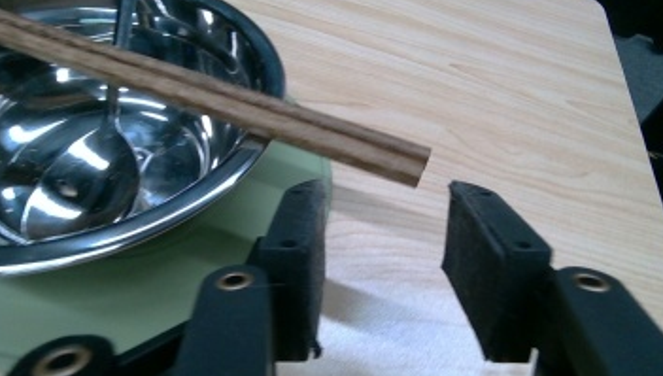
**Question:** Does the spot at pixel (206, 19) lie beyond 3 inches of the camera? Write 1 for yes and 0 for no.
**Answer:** 1

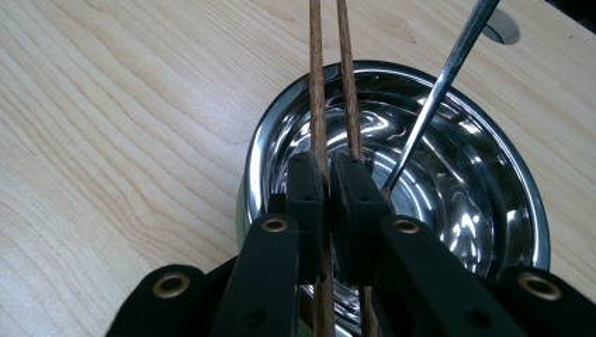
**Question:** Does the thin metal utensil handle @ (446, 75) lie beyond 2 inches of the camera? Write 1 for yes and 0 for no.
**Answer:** 1

